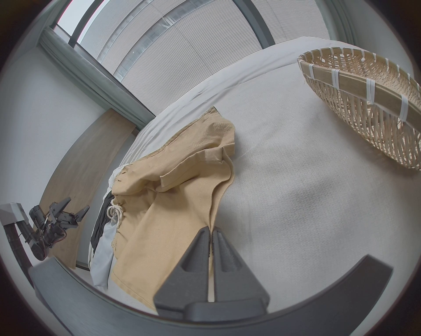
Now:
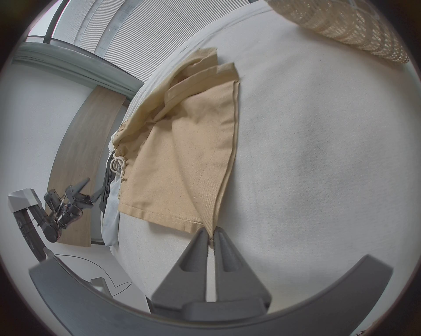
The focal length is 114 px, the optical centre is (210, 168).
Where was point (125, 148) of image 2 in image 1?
[124, 201]
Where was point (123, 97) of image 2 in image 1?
[133, 125]
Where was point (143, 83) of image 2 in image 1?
[154, 116]
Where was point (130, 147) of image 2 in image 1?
[129, 202]
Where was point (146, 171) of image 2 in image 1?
[147, 263]
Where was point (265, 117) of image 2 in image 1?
[277, 261]
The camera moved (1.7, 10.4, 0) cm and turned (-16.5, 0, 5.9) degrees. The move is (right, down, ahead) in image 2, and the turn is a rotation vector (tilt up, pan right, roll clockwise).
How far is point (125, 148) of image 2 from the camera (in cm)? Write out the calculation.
Same point in image 1: (124, 201)
Lens distortion: too large to triangulate
Estimated depth ~ 31.4 cm
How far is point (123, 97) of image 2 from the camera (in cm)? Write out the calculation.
Same point in image 1: (133, 125)
Lens distortion: too large to triangulate
Estimated depth ~ 97.8 cm
